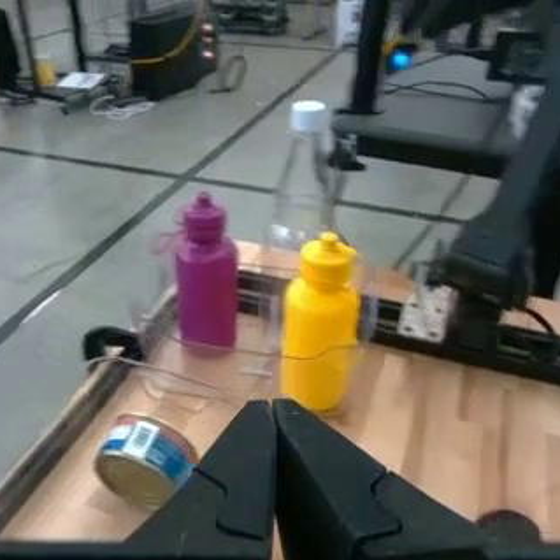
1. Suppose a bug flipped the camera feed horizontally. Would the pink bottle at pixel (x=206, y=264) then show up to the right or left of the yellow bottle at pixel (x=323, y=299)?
right
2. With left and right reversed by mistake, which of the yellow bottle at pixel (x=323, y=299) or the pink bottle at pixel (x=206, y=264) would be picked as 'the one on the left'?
the yellow bottle
